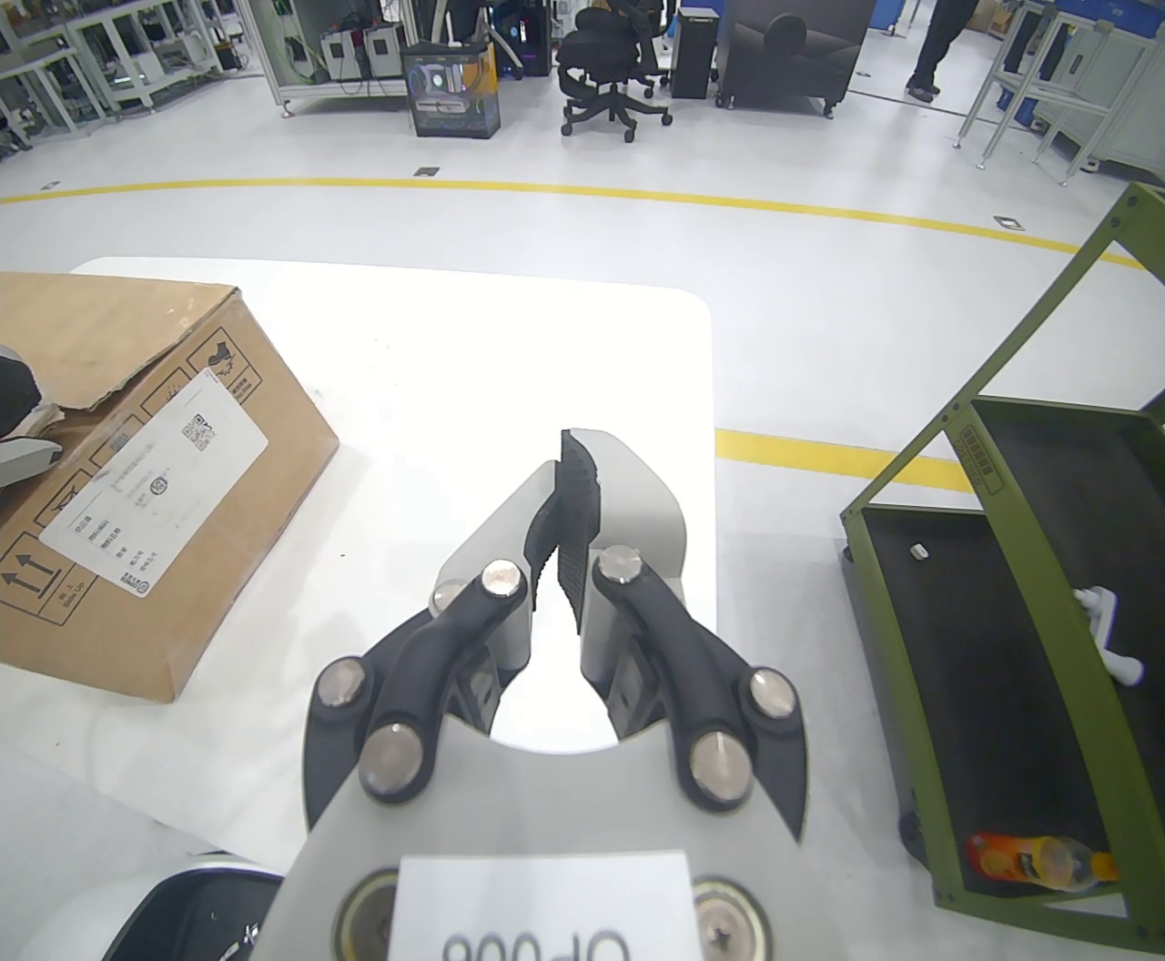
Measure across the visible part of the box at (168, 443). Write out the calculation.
Real span: about 28.8 cm
Opposite edges: (168, 282), (168, 700)
Span in pixels = 700 - 282 = 418 px
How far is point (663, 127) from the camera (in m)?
2.559
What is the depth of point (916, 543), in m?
0.867
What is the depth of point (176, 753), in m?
0.269
